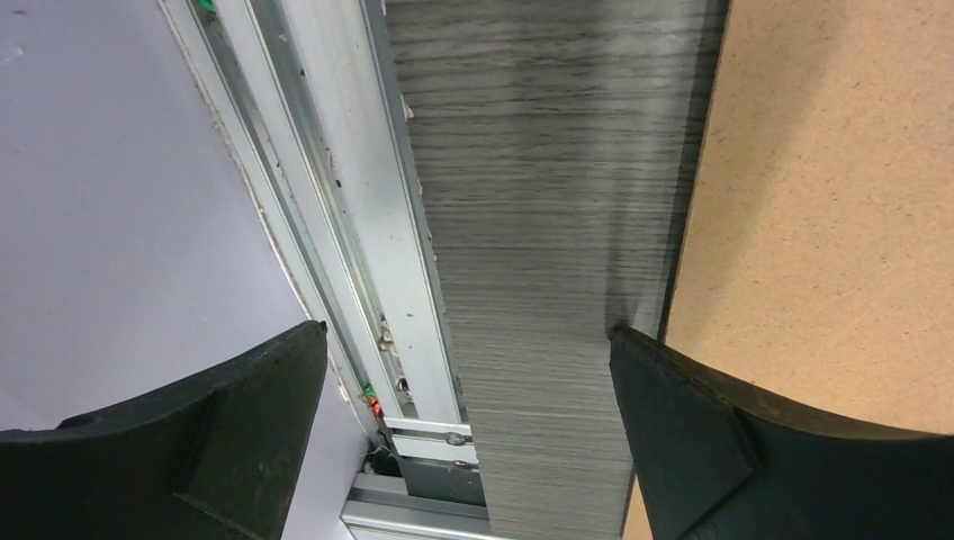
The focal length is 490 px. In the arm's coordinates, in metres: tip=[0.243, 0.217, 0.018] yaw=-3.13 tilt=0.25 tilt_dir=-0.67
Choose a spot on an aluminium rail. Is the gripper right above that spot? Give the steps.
Aluminium rail: pixel (338, 146)
Spot straight below the gripper: (473, 314)
Gap right in the picture ~ -0.043 m
Gap up in the picture ~ 0.047 m
Picture right, in the arm's axes = (cos(yaw), sin(yaw)) = (cos(-3.13), sin(-3.13)) = (-1.000, -0.012)
Picture up, in the arm's axes = (-sin(yaw), cos(yaw)) = (0.012, -1.000)
Move = gap right * picture right + gap up * picture up = -0.043 * (-1.000, -0.012) + 0.047 * (0.012, -1.000) = (0.044, -0.046) m
Goal = tip + move = (0.243, 0.217) + (0.044, -0.046) = (0.287, 0.171) m
Length of the move = sqrt(0.044**2 + (-0.046)**2) = 0.064 m
Lined up (within 0.02 m)? 0.064 >= 0.02, so no
